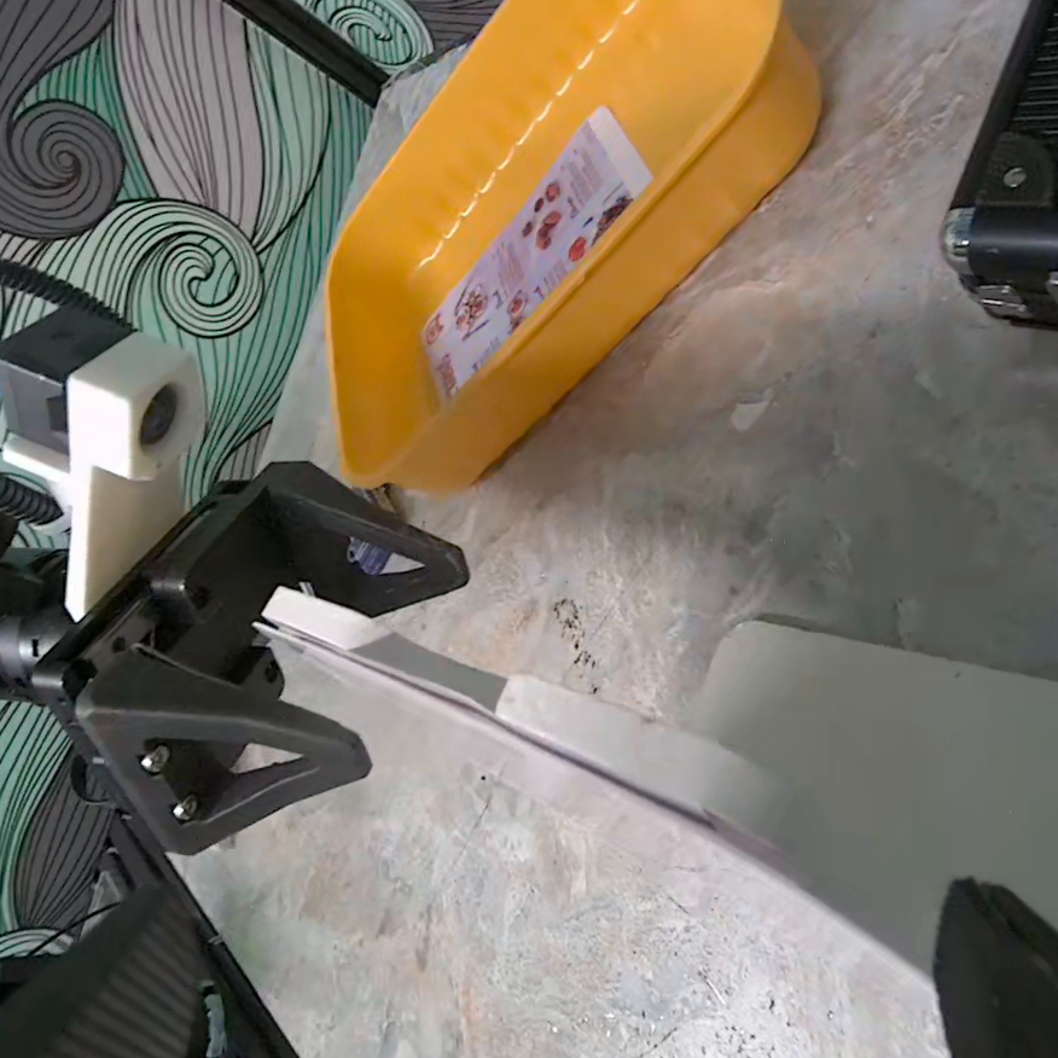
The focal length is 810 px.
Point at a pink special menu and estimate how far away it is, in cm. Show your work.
Location: (546, 245)
Opposite edges: (432, 377), (628, 139)
Size in pixels = √((628 - 432)² + (377 - 139)²) = 308 px
True size ≈ 20.3 cm
Distance from the camera = focal length · true size / size in pixels = 810 · 20.3 / 308 = 53.4 cm
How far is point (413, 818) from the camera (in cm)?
46.8
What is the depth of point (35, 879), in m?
0.759
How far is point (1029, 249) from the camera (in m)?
0.256
